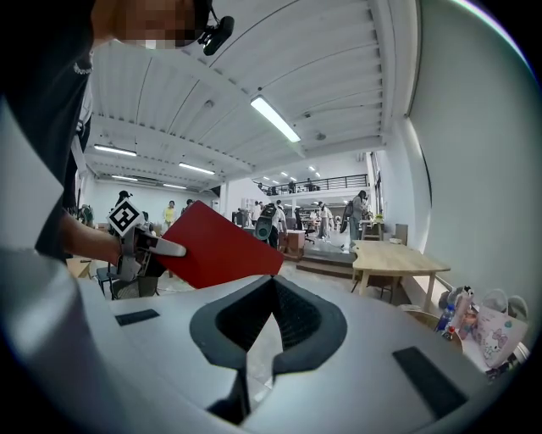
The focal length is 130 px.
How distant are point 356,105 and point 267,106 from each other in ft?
4.828

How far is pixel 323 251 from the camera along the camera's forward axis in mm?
3166

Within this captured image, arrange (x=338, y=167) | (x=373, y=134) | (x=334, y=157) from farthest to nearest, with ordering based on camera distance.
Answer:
(x=338, y=167) > (x=334, y=157) > (x=373, y=134)

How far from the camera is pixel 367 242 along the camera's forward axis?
1624mm

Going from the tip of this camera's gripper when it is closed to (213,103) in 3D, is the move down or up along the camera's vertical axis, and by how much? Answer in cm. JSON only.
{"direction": "up", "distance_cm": 179.5}

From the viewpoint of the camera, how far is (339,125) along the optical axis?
203.8 centimetres

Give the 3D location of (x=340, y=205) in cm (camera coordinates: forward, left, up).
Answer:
(535.9, -307.9, 31.3)

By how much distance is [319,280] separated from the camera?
2066 mm

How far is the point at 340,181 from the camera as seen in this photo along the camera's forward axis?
503.7cm

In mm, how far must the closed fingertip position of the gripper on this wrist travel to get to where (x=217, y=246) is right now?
226

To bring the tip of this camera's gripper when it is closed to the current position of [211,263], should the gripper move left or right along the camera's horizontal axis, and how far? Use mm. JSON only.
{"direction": "left", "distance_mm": 134}

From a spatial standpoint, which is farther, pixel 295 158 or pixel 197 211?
pixel 295 158

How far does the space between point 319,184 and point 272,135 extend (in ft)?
11.459

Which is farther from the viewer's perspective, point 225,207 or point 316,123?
point 225,207

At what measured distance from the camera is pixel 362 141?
2.315 meters

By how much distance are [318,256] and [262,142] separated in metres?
3.036

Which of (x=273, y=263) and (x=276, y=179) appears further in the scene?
(x=276, y=179)

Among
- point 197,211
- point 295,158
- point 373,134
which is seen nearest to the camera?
point 197,211

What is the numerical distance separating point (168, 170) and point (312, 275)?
5.984m

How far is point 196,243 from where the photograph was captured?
0.273m

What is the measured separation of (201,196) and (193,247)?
21.228 ft

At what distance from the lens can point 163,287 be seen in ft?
4.895

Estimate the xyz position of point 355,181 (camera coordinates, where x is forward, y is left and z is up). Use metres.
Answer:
(4.881, -3.563, 1.319)

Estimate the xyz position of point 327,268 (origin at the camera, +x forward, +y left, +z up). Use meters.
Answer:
(2.360, -1.113, -1.128)

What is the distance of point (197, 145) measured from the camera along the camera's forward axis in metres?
2.727

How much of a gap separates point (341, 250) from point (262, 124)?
3532mm

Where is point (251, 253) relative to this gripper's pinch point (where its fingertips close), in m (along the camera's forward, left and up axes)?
(0.214, 0.048, -0.052)
